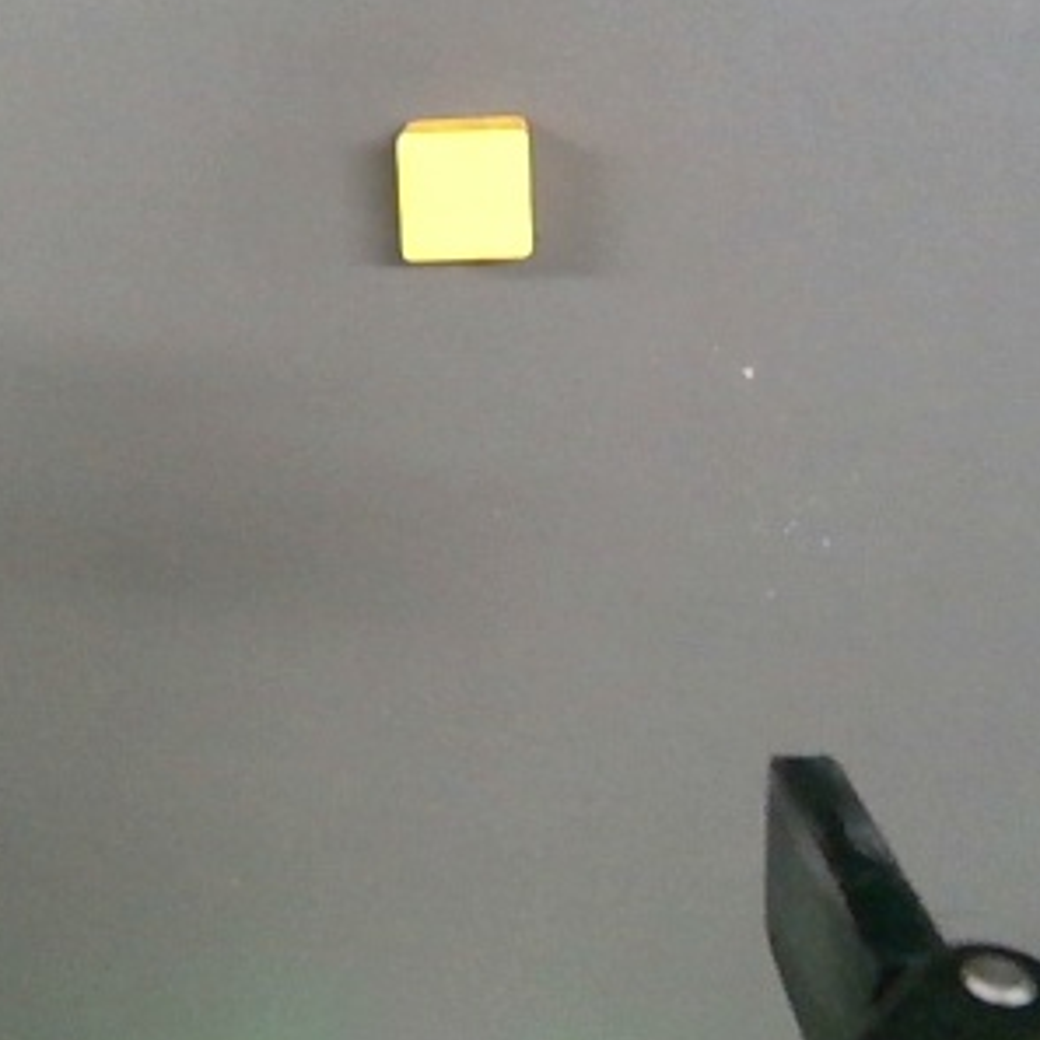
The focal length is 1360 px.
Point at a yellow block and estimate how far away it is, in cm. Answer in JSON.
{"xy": [467, 166], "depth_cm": 51.9}
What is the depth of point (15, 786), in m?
0.649
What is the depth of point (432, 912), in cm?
65.2
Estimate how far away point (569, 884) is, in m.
0.644
